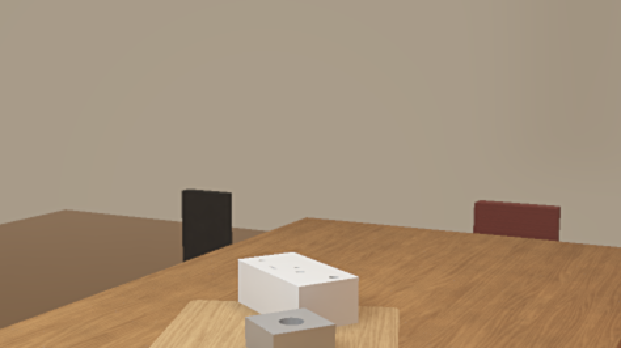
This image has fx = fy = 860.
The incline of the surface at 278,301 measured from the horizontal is 90 deg.
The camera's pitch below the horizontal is 8 deg.
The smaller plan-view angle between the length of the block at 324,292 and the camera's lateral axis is 58 deg.
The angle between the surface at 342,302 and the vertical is 0 deg.
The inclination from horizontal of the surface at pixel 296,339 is 90 deg.
